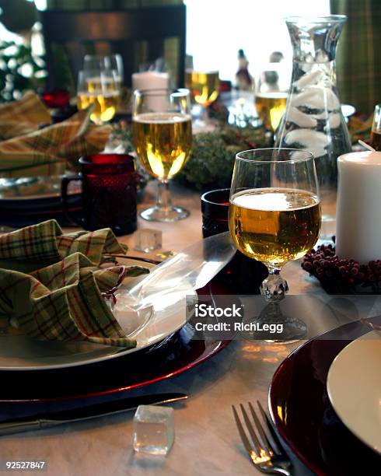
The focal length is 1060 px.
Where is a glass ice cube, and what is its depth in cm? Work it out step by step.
Location: (153, 429)
Edge pixels: (152, 453), (155, 405)
Apparent span = sqrt((155 - 152)^2 + (453 - 405)^2) = 48 px
Physical span ≈ 3.3 cm
Depth = focal length * physical span / apparent span = 1060 * 3.3 / 48 = 72.9 cm
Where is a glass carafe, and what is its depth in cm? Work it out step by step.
Location: (316, 105)
Edge pixels: (310, 18), (326, 236)
Apparent span = sqrt((326 - 310)^2 + (236 - 18)^2) = 219 px
Physical span ≈ 22.8 cm
Depth = focal length * physical span / apparent span = 1060 * 22.8 / 219 = 110.4 cm
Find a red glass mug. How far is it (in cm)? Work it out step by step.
Location: (106, 193)
Edge pixels: (103, 154), (116, 234)
Apparent span = sqrt((116 - 103)^2 + (234 - 154)^2) = 81 px
Physical span ≈ 8.6 cm
Depth = focal length * physical span / apparent span = 1060 * 8.6 / 81 = 112.5 cm
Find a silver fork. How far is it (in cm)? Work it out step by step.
Location: (262, 443)
Edge pixels: (239, 404), (284, 475)
Apparent span = sqrt((284 - 239)^2 + (475 - 404)^2) = 84 px
Physical span ≈ 5.6 cm
Depth = focal length * physical span / apparent span = 1060 * 5.6 / 84 = 70.7 cm
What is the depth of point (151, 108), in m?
1.26
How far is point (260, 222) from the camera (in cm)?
86.0
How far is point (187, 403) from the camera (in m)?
0.77
